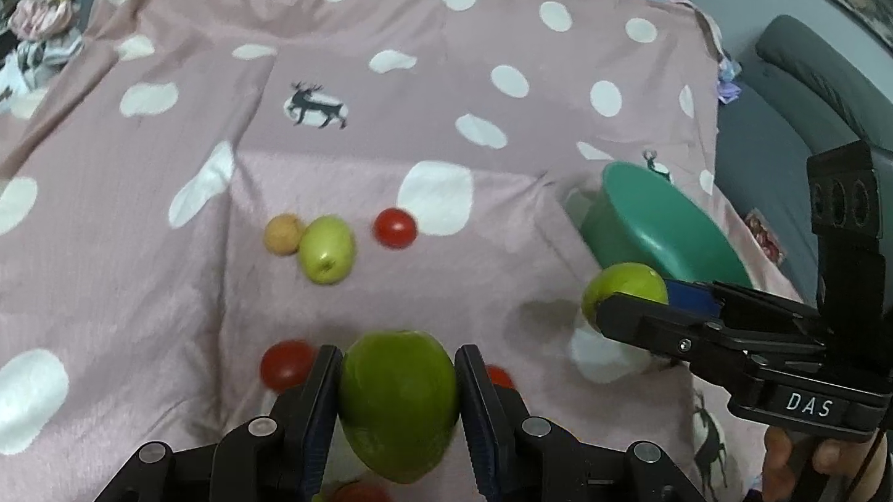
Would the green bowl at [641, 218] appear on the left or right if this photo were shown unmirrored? Right
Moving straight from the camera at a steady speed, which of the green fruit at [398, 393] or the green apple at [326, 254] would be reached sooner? The green fruit
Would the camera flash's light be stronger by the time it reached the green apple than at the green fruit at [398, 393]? No
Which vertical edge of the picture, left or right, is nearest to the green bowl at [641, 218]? Right
